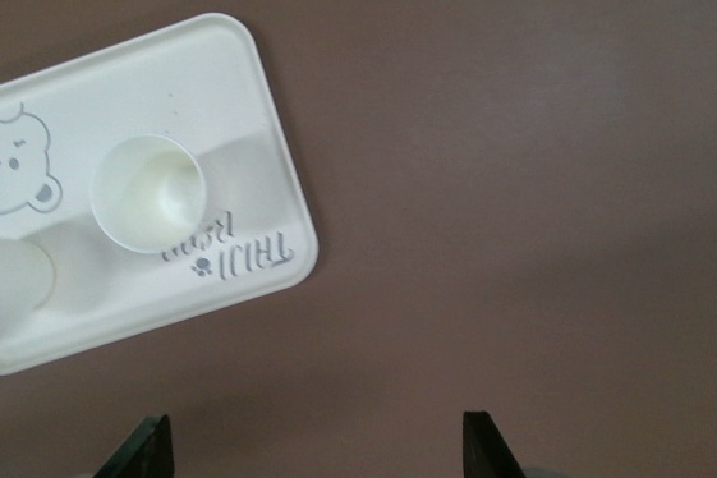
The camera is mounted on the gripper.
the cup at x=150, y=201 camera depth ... 398 millimetres
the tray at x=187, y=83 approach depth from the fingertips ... 249 millimetres
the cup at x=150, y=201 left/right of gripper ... left
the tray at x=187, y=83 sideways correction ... left 117 millimetres
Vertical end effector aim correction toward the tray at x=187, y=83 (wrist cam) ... up
